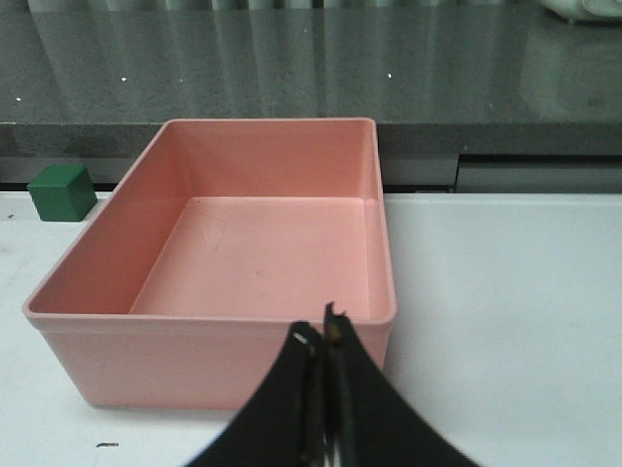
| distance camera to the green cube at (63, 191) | 56.6 centimeters |
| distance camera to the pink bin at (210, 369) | 34.2 centimeters |
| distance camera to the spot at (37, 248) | 55.1 centimeters |
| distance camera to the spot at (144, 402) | 37.1 centimeters |
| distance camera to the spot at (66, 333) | 32.4 centimeters |
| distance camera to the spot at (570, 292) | 46.7 centimeters |
